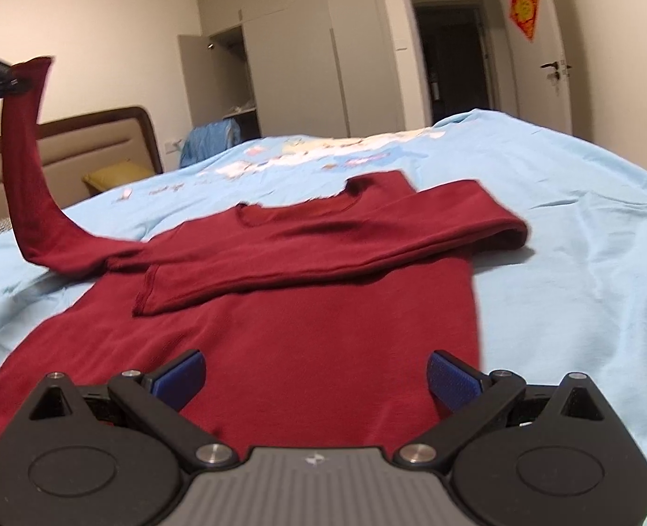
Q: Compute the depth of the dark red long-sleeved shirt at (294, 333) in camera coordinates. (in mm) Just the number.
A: 207
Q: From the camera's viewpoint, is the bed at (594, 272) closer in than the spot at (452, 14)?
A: Yes.
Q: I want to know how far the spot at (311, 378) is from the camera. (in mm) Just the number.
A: 169
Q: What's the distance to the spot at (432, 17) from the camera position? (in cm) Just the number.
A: 322.5
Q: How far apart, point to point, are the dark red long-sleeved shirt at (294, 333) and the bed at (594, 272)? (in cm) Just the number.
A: 23.4
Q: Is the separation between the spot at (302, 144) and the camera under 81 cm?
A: No.
